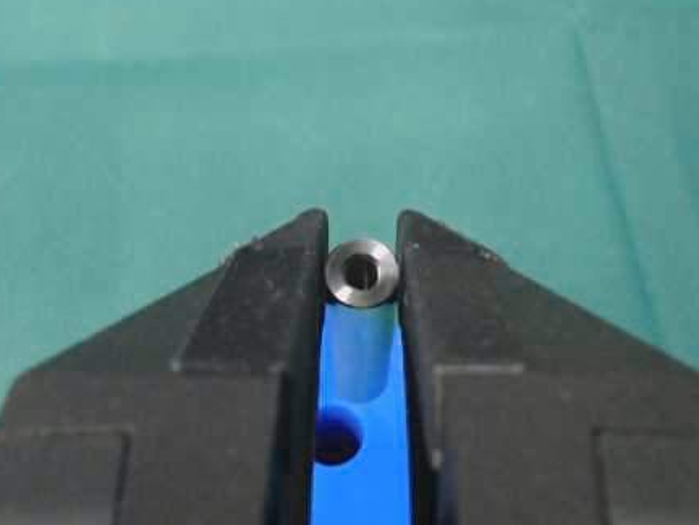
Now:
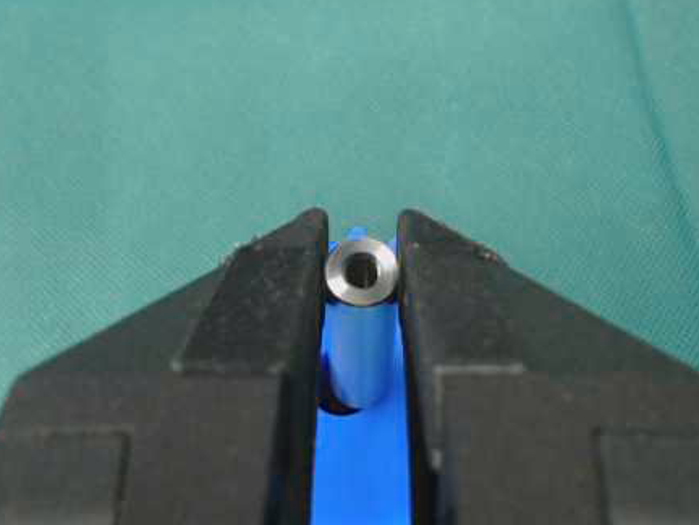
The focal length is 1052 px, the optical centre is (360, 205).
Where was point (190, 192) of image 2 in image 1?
[195, 262]
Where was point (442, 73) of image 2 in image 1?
[425, 156]
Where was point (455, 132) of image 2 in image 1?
[436, 209]
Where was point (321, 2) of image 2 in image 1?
[316, 91]
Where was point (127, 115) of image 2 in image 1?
[138, 192]
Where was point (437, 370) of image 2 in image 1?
on the gripper
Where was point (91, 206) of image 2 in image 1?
[104, 275]
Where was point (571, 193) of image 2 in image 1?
[542, 266]
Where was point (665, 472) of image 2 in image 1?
on the gripper
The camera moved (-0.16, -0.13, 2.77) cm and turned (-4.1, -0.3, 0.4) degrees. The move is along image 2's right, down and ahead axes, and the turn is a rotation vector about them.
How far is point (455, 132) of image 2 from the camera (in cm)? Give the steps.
Same point in image 1: (436, 209)
Lens distortion: small
Without the rotation = (436, 209) rotated by (4.1, 0.3, -0.4) degrees = (441, 133)
Disparity in x = 441 - 455 = -14 px
Pixels from centre = 441 - 360 = 81 px
Depth = (focal length × move right - pixels from centre × move ahead) / disparity = (1052 × (-0.16) - 81 × 2.77) / (-14) = (-168.32 - 224.37) / (-14) = -392.69 / (-14) = 28.0 cm
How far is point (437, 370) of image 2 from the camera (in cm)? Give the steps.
Same point in image 1: it moves with the camera, so can't triangulate
Estimated depth ≈ 10.1 cm
